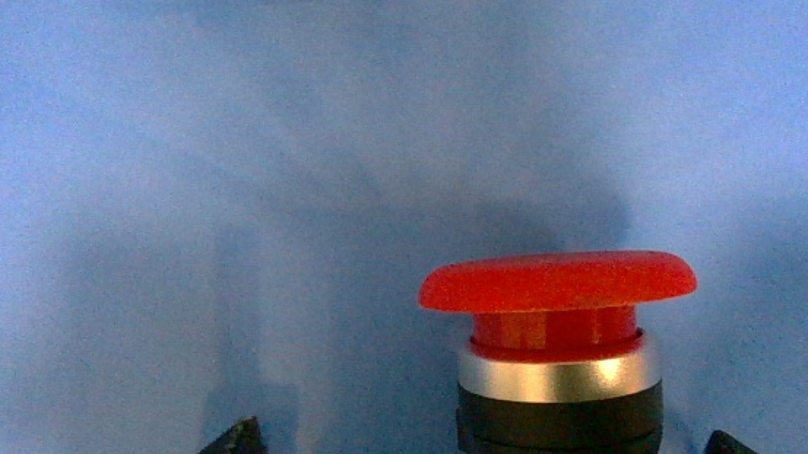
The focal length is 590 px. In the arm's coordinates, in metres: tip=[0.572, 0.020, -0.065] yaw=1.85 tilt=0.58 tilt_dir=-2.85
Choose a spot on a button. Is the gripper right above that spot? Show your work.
Button: pixel (560, 383)
Where the gripper would land: (471, 426)
Error right in the image ≈ 0.009 m
Error up in the image ≈ 0.010 m
Image right, in the arm's axes = (cos(yaw), sin(yaw)) = (cos(1.85), sin(1.85)) = (-0.276, 0.961)
Image up, in the arm's axes = (-sin(yaw), cos(yaw)) = (-0.961, -0.276)
Move = error right * image right + error up * image up = 0.009 * (-0.276, 0.961) + 0.010 * (-0.961, -0.276) = (-0.012, 0.006) m
New position = tip + move = (0.572, 0.020) + (-0.012, 0.006) = (0.560, 0.026) m
Length of the move = sqrt((-0.012)^2 + 0.006^2) = 0.013 m
Lined up (within 0.02 m)? 0.013 < 0.02, so yes
